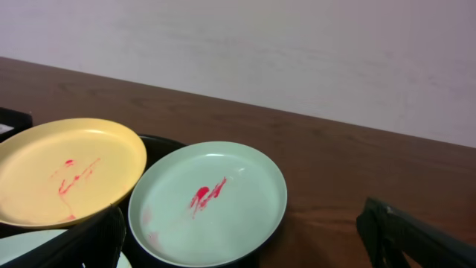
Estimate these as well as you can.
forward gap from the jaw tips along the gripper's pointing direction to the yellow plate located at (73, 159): 21 cm.
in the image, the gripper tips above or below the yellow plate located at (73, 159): Below.
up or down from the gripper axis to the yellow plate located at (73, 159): Down.
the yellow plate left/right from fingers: 22 cm to the left.
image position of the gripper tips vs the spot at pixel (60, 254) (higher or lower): Higher.
